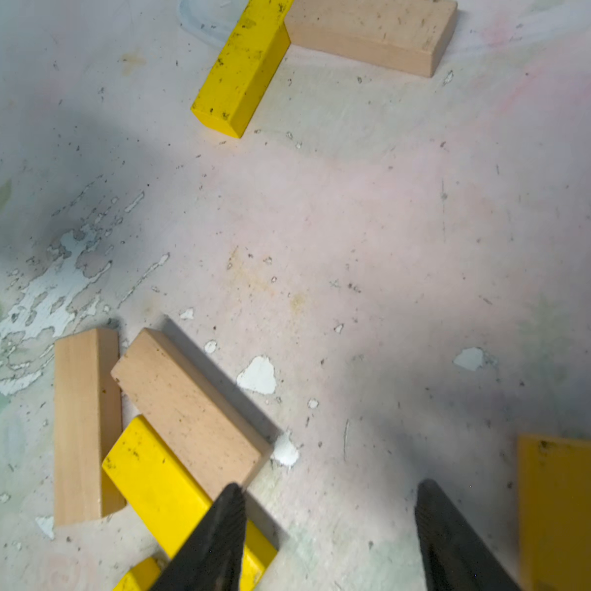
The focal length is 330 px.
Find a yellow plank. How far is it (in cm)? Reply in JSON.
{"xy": [256, 46], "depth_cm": 19.2}
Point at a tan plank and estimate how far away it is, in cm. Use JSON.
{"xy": [89, 425], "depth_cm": 17.3}
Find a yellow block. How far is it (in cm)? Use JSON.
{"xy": [572, 524], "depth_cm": 11.5}
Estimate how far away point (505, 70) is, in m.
0.169
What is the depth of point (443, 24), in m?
0.165
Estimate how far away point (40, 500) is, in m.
0.188
